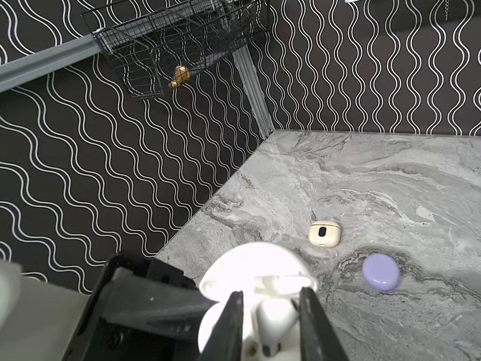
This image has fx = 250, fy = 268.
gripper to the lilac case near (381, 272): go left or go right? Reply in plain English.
Horizontally, the lilac case near (381, 272) is offset from the gripper to the right.
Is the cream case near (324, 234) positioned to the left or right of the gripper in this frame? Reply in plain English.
To grasp the cream case near (324, 234), the jaws have to slide right.
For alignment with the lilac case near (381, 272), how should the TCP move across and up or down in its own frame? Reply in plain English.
Aligning the claw with the lilac case near (381, 272) in the gripper frame takes 0.156 metres to the right and 0.201 metres down.
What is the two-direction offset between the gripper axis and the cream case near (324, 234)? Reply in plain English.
The sideways and vertical offset from the gripper's axis to the cream case near (324, 234) is 0.094 metres to the right and 0.210 metres down.
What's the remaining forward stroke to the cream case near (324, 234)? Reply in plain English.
Depth-wise, along the approach, the cream case near (324, 234) lies in front of the fingers by 0.265 metres.
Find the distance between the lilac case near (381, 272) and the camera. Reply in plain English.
Judging by eye, the lilac case near (381, 272) is 0.351 metres from the camera.
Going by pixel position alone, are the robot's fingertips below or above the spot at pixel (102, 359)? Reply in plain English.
In the image, the robot's fingertips are above the spot at pixel (102, 359).
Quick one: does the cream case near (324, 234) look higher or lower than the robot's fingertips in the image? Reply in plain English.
The cream case near (324, 234) is higher in the image.
